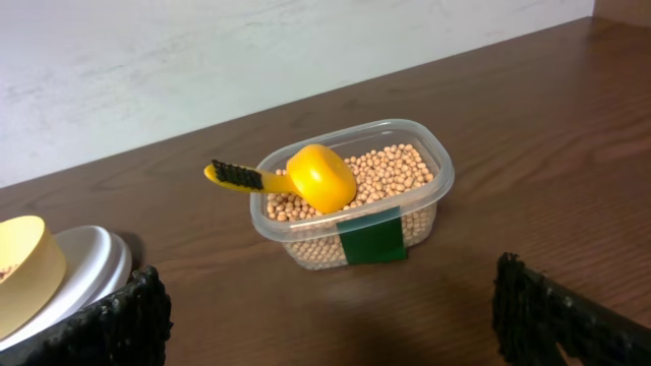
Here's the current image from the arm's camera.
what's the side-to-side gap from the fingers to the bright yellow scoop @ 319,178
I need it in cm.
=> 0.3 cm left
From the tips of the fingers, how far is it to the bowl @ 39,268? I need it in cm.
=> roughly 28.7 cm
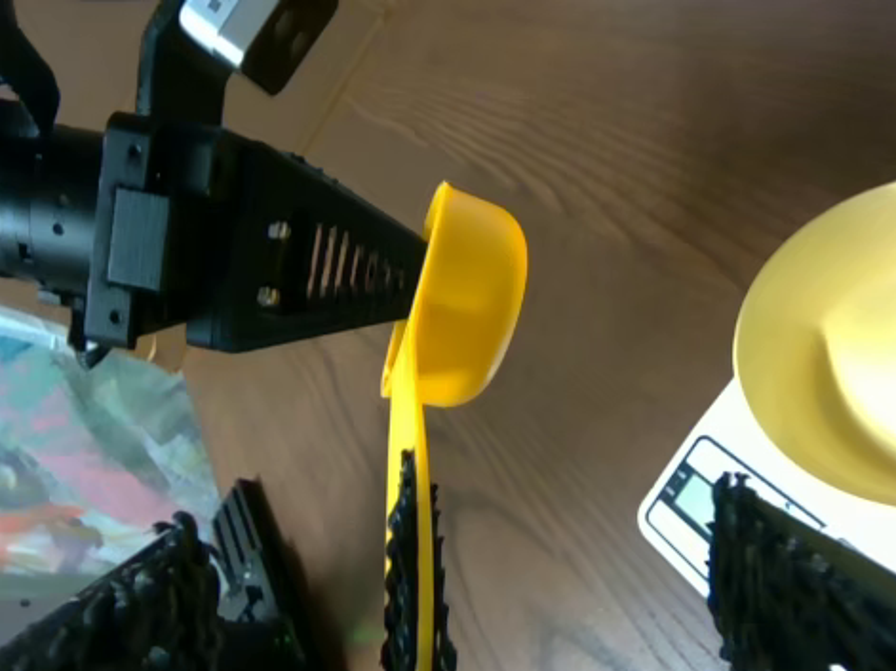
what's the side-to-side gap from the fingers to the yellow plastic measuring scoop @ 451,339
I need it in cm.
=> 0.3 cm right
